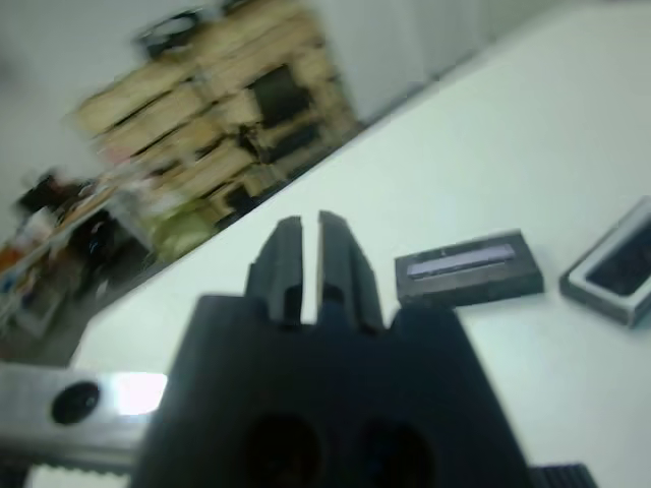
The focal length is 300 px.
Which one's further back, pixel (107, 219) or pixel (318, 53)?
pixel (107, 219)
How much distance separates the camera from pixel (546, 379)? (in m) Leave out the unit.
0.20
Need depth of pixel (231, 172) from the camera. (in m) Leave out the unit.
2.74
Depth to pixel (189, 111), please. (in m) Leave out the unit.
2.75
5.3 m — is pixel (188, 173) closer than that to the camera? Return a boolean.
True
